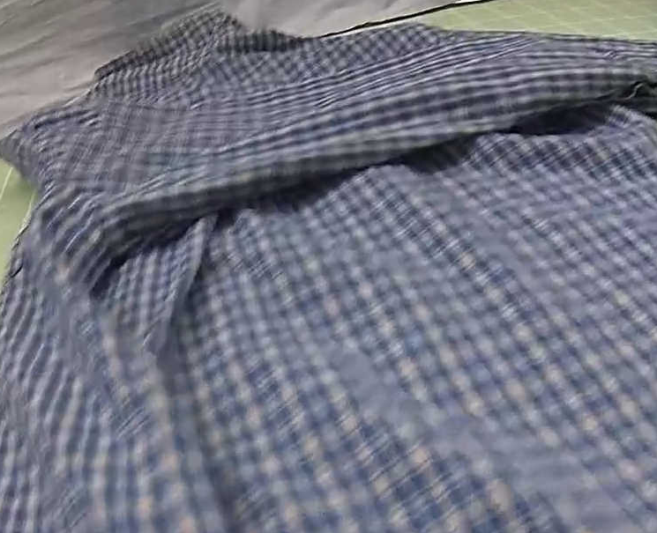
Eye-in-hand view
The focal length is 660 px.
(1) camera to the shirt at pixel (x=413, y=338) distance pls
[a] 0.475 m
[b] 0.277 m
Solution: b
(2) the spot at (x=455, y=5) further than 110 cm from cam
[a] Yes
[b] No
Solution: b
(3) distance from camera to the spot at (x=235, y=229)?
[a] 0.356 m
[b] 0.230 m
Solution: a
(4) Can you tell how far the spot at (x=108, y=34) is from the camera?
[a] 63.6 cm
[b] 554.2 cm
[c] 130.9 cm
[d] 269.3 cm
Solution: a
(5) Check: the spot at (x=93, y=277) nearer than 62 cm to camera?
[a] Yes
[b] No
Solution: a
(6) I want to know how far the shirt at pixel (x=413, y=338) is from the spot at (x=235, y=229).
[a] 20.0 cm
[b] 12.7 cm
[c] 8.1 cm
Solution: b
